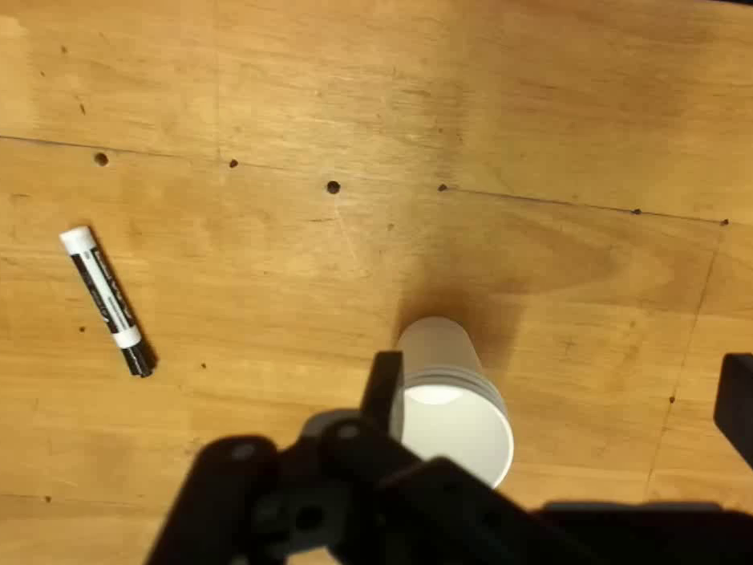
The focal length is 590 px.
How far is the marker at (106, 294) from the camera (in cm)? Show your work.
Physical span ~ 11.9 cm
Opposite edges: (72, 229), (149, 375)
Span in pixels = sqrt((149 - 72)**2 + (375 - 229)**2) = 165 px
Depth = focal length * physical span / span in pixels = 590 * 11.9 / 165 = 42.6 cm
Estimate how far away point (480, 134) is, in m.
0.409
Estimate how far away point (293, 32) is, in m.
0.382
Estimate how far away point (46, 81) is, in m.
0.387
